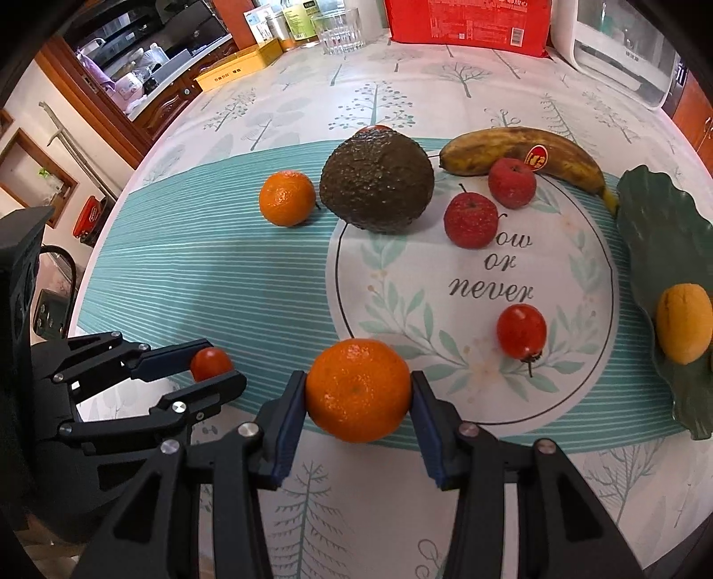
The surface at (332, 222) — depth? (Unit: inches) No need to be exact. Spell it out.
Seven inches

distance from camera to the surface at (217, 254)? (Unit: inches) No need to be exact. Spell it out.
Eight inches

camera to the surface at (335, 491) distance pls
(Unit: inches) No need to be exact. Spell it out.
Five inches

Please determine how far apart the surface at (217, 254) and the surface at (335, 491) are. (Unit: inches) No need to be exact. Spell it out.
Seven inches

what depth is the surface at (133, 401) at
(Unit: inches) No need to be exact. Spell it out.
Seven inches

